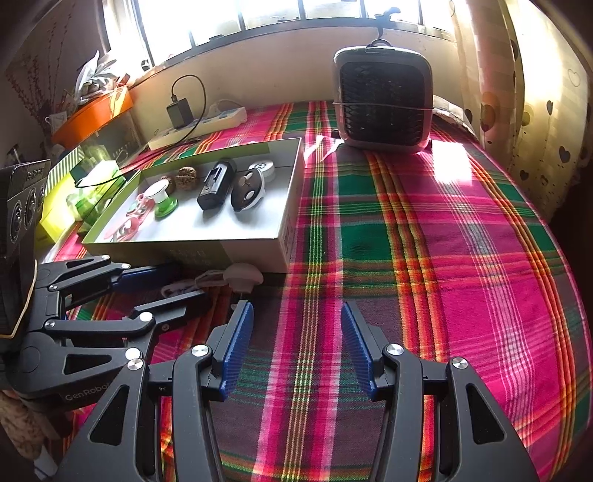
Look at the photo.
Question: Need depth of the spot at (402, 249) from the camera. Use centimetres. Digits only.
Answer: 15.3

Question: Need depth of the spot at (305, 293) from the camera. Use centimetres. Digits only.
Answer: 14.4

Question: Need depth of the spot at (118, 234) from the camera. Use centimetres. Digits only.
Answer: 19.6

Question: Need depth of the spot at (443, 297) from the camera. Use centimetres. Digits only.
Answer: 12.3

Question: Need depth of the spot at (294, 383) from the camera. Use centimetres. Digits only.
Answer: 10.8

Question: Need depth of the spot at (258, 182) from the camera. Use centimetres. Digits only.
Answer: 19.4

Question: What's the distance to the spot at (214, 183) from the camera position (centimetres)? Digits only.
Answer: 21.3

